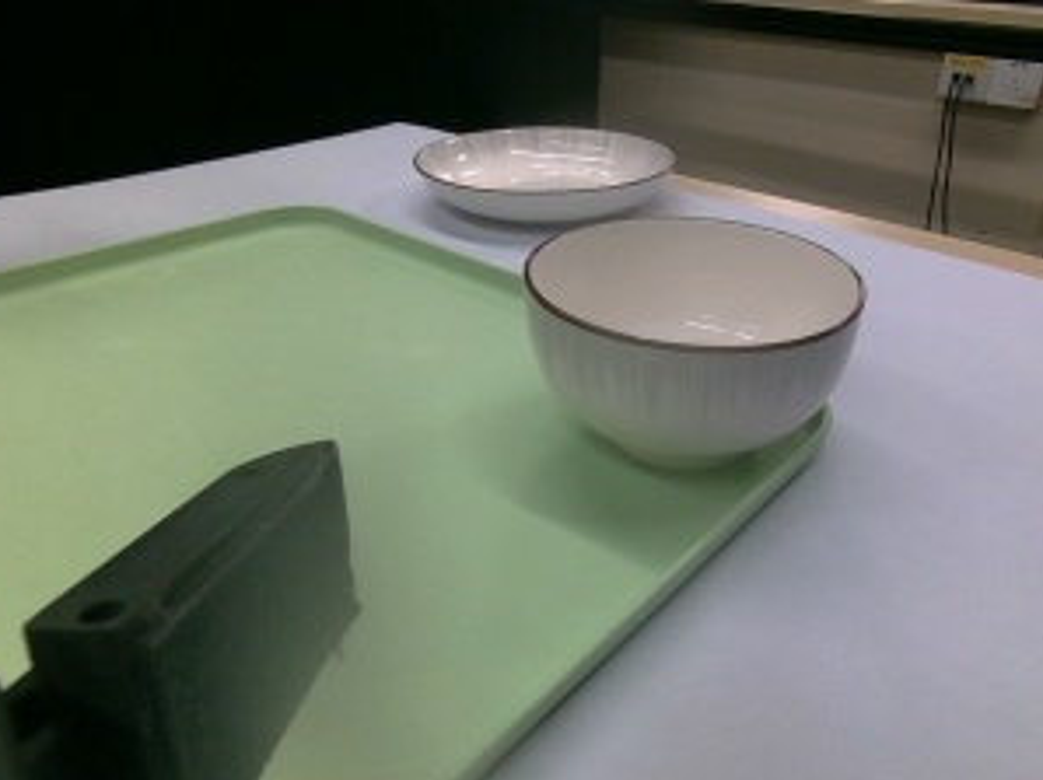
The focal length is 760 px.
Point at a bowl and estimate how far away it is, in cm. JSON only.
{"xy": [694, 313], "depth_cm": 31.1}
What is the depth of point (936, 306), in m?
0.399
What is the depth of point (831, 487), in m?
0.268
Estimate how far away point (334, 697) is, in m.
0.188
